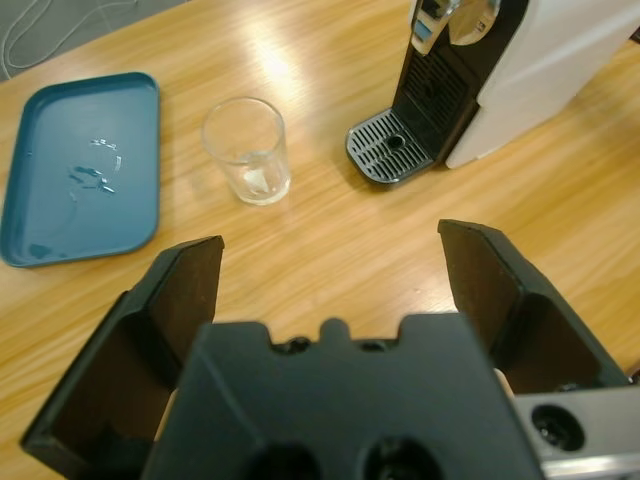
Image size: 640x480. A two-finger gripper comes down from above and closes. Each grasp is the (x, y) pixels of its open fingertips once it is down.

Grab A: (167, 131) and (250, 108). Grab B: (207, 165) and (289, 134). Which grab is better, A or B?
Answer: B

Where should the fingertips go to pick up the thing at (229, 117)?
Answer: [[202, 159], [289, 128]]

